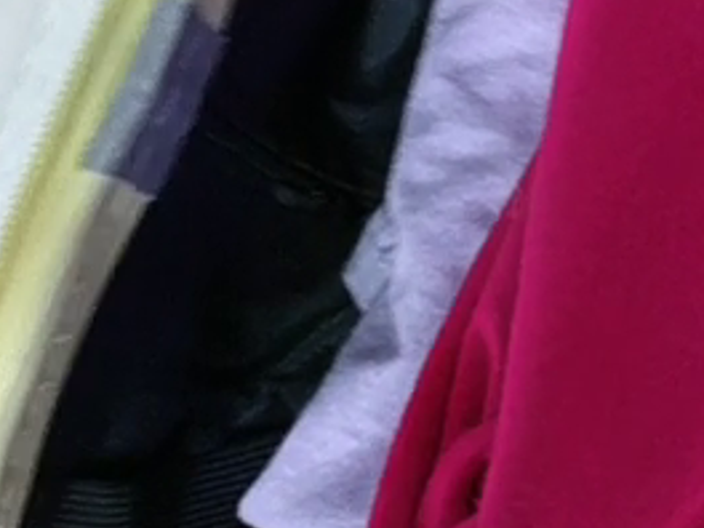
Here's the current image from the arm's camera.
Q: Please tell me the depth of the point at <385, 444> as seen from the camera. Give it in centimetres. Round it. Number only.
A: 18
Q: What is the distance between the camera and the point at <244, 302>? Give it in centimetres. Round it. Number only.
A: 21
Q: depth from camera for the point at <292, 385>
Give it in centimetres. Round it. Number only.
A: 22
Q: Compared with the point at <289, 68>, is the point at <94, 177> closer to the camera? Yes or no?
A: yes
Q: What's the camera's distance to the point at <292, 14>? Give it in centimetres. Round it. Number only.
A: 18
